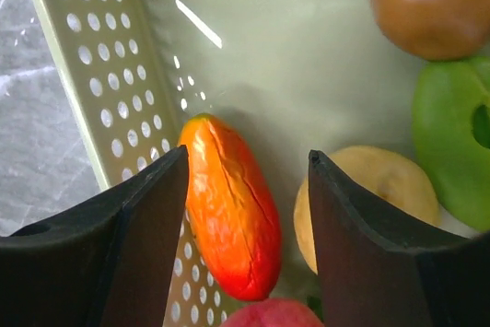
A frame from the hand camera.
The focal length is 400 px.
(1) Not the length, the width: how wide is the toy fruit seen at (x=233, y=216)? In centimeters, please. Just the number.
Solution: 4.5
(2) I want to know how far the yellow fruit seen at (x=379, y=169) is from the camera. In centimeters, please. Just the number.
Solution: 18.9
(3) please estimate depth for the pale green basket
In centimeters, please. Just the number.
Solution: 23.5
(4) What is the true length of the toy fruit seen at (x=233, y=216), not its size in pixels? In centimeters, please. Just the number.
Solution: 10.3
